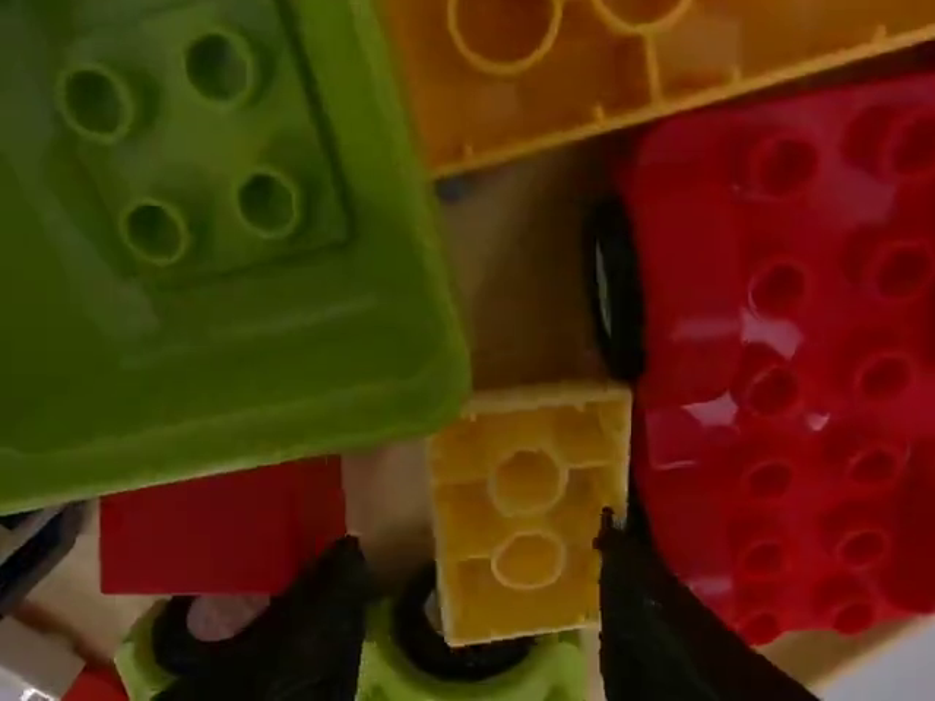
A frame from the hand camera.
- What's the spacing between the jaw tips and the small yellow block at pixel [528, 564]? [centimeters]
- About 0.8 cm from the small yellow block at pixel [528, 564].
